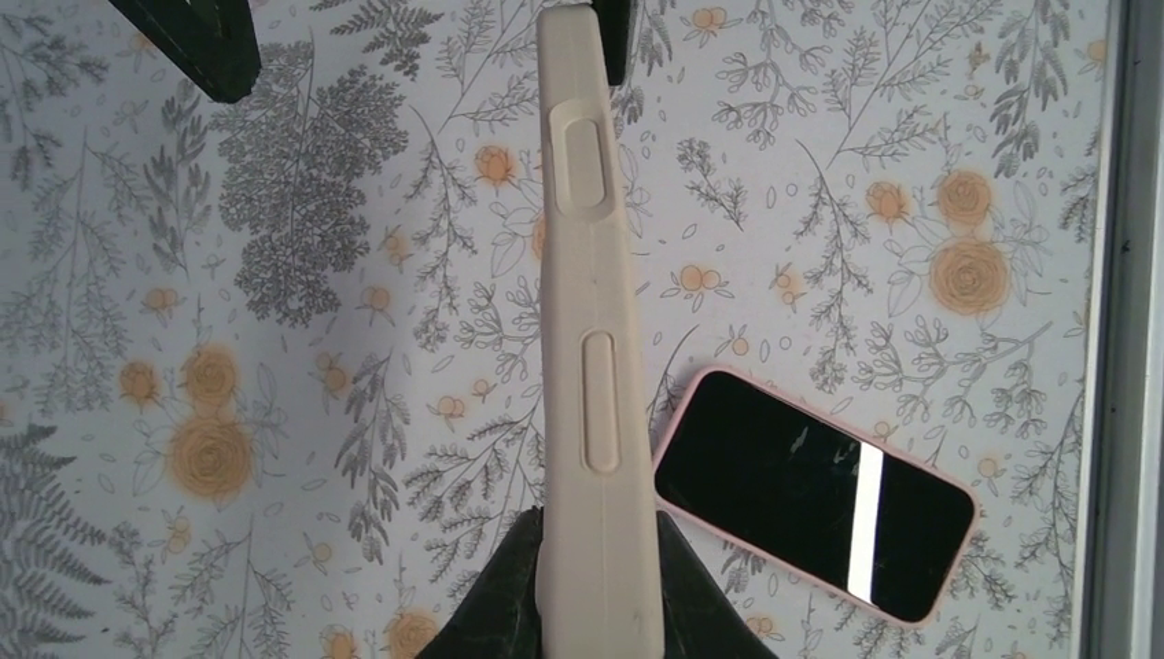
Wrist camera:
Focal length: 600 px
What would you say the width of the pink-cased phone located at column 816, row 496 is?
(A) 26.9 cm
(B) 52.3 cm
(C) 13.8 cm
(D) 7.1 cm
(D) 7.1 cm
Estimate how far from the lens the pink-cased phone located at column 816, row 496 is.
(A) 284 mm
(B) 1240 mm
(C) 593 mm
(A) 284 mm
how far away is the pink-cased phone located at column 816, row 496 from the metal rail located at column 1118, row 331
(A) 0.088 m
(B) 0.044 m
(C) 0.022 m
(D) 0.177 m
(D) 0.177 m
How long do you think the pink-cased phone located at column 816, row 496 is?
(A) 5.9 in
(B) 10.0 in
(A) 5.9 in
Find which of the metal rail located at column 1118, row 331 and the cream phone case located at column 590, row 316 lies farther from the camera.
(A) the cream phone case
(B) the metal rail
(B) the metal rail
